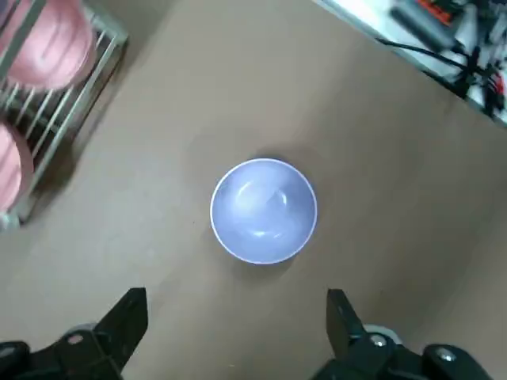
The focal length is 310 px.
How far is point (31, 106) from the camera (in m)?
0.41
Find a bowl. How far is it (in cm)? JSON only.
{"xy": [263, 210], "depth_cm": 44.2}
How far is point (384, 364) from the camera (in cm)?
8.4
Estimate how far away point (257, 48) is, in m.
0.42
